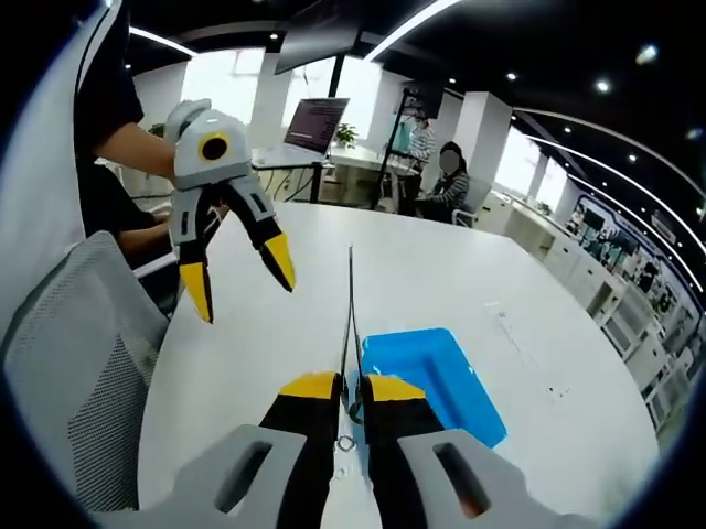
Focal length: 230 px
The spot at 380,104 has a depth from the camera of 11.6 feet.
The Euclidean distance from the spot at 380,104 to the spot at 375,260 measures 14.2 feet.
distance from the spot at 201,273 to the spot at 398,150 is roughly 6.2 feet
